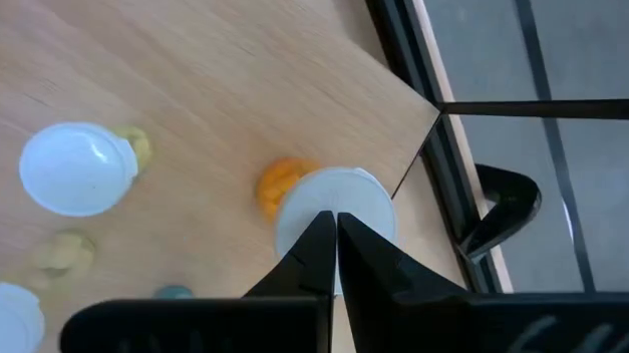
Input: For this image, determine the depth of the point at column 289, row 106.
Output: Estimated at 6.5 inches.
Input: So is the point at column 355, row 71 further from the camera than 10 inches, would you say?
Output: No
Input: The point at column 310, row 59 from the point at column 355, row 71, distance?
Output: They're about 1.0 inches apart.
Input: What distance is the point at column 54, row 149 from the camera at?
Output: Looks like 3.3 inches.
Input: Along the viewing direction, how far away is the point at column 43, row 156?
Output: Approximately 3.3 inches.
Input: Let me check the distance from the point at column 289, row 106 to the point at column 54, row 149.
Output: My estimate is 4.0 inches.
